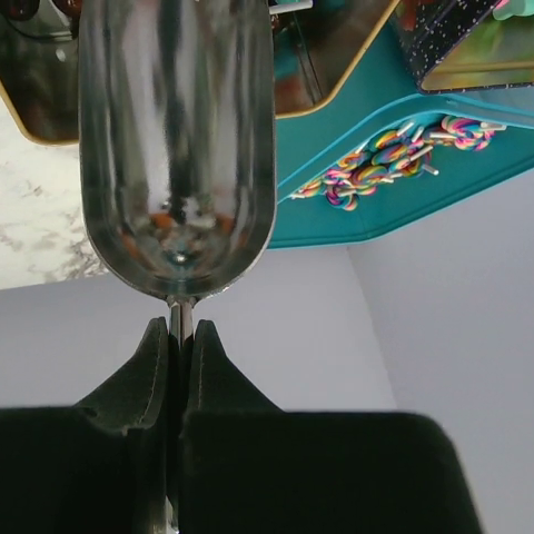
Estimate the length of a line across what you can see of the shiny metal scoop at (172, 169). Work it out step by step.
Physical span ~ 5.1 cm
Opposite edges: (81, 171), (273, 168)
Span in the image = sqrt((273 - 81)**2 + (171 - 168)**2) = 192 px
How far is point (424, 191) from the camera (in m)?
0.36
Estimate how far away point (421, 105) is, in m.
0.17
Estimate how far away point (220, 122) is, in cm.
11.0
